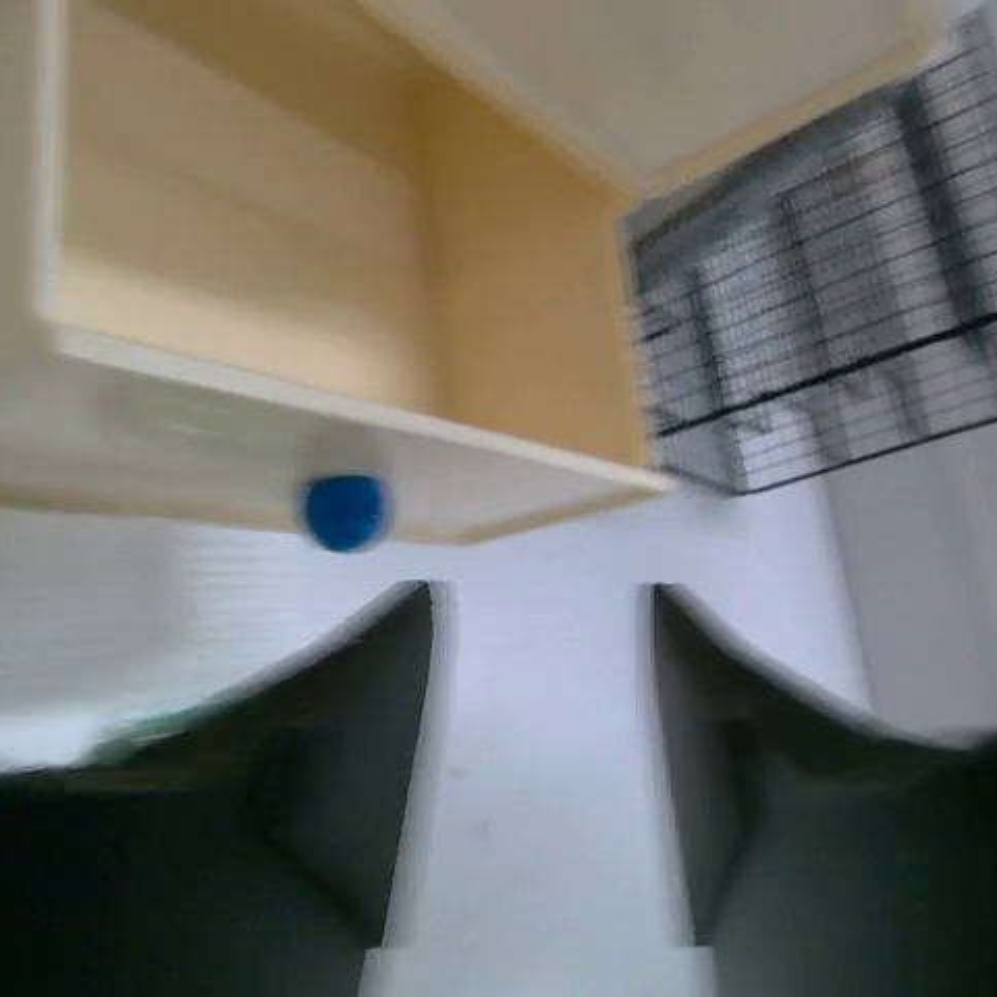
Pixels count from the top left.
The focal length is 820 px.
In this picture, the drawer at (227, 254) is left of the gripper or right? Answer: Left
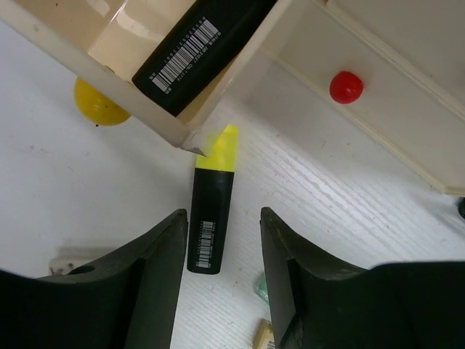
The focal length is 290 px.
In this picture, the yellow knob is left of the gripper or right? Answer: Left
